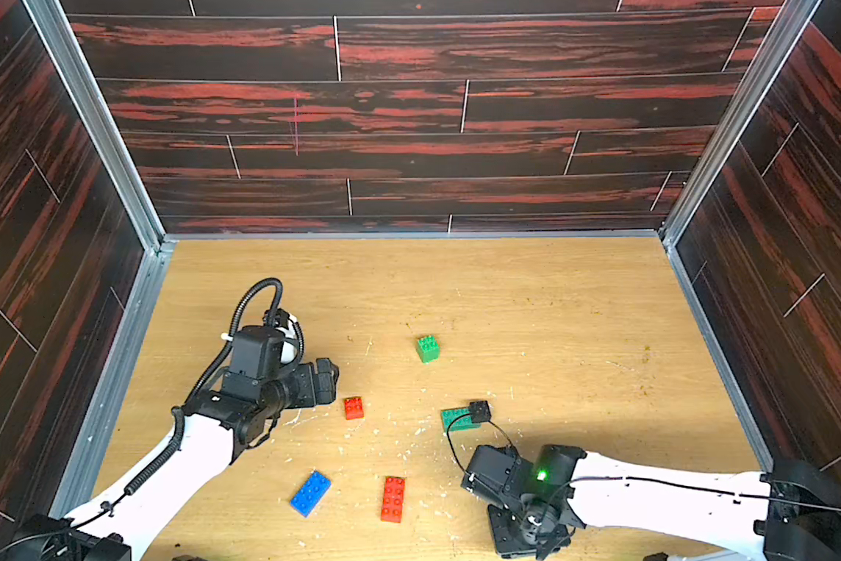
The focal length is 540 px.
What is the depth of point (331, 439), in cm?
92.4
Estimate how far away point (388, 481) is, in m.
0.864
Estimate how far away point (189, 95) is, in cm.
98.3
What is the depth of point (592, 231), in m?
1.216
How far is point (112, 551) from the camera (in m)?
0.422
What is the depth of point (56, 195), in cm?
90.6
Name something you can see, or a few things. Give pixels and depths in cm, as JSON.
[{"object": "red long lego brick", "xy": [392, 491], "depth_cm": 85.6}, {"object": "blue long lego brick", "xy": [313, 490], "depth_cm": 84.8}]
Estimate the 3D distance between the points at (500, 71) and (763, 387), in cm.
72.4
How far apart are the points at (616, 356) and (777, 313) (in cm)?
26.8
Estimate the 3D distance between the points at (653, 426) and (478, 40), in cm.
72.3
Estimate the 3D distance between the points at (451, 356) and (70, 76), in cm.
83.6
